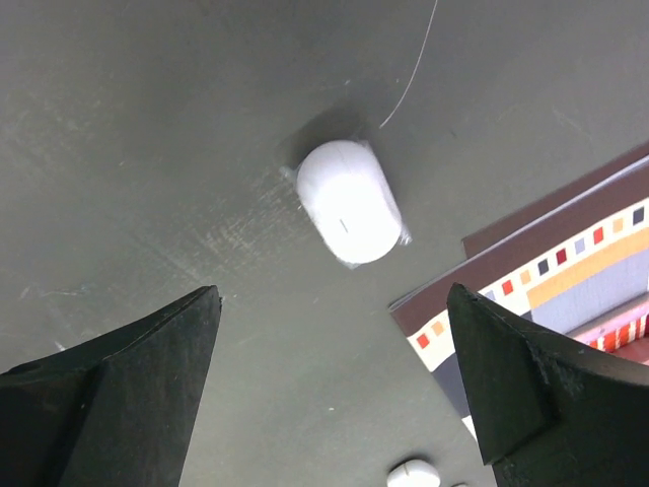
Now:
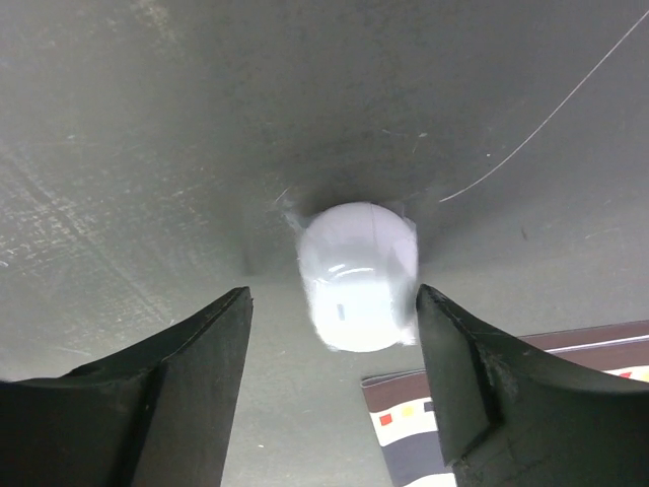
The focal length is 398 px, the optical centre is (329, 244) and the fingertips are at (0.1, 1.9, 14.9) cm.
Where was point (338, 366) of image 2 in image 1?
[364, 298]
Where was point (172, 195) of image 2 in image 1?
[197, 186]
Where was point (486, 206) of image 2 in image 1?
[415, 119]
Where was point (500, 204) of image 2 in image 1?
[424, 114]
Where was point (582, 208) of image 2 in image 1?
[483, 98]
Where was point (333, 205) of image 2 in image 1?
[309, 152]
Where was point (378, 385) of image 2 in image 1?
[403, 305]
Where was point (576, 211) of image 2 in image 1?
[480, 102]
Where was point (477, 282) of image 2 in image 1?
[438, 184]
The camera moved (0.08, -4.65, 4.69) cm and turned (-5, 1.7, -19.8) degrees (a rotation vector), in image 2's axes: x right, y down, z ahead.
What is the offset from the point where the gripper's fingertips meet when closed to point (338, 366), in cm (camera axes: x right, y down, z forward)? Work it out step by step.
In image 1: (364, 298)
Lens distortion: small
Corrected for the turn = (364, 298) rotated by (5, -1.7, 19.8) degrees = (338, 270)
Shift in y = 270 − 366 = -96 px
Pixels from centre = 270 − 244 = 26 px
Depth = (focal length × move down − pixels from centre × move ahead) ÷ shift = (398 × (-4.65) − 26 × 4.69) ÷ (-96) = (-1850.7 − 121.94) ÷ (-96) = -1972.64 ÷ (-96) = 20.5 cm
Right of the camera = (x − centre x) × depth ÷ focal length = (338 − 329) × 20.5 ÷ 398 = 0.5 cm
Down from the camera = (y − centre y) × depth ÷ focal length = (366 − 244) × 20.5 ÷ 398 = 6.3 cm
Offset = (right, down, depth) − fingertips = (0.5, 6.3, 20.5) − (0.1, 1.9, 14.9) = (0.4, 4.4, 5.6) cm
Between the fingers? no
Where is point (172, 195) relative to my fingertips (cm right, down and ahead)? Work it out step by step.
In image 1: (197, 186)
Lens distortion: small
Corrected for the turn = (197, 186) rotated by (5, -1.7, 19.8) degrees = (215, 105)
Shift in y = 105 − 195 = -90 px
Pixels from centre = 105 − 244 = -139 px
Depth = (focal length × move down − pixels from centre × move ahead) ÷ shift = (398 × (-4.65) − (-139) × 4.69) ÷ (-90) = (-1850.7 − (-651.91)) ÷ (-90) = -1198.79 ÷ (-90) = 13.3 cm
Right of the camera = (x − centre x) × depth ÷ focal length = (172 − 329) × 13.3 ÷ 398 = -5.2 cm
Down from the camera = (y − centre y) × depth ÷ focal length = (195 − 244) × 13.3 ÷ 398 = -1.6 cm
Offset = (right, down, depth) − fingertips = (-5.2, -1.6, 13.3) − (0.1, 1.9, 14.9) = (-5.3, -3.5, -1.6) cm
Between the fingers? no
